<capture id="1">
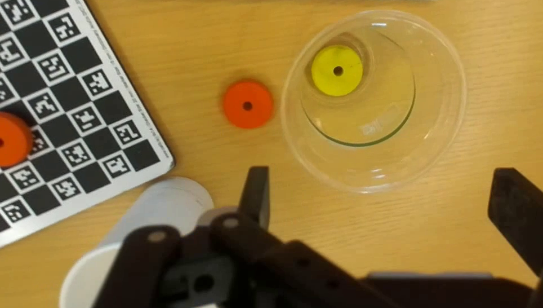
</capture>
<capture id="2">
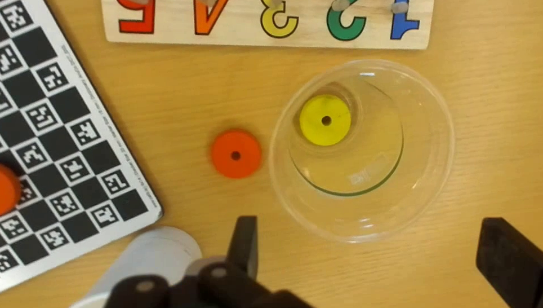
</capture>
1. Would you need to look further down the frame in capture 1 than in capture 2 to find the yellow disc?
No
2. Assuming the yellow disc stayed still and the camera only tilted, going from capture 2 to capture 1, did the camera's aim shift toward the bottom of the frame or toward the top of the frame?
Toward the bottom of the frame
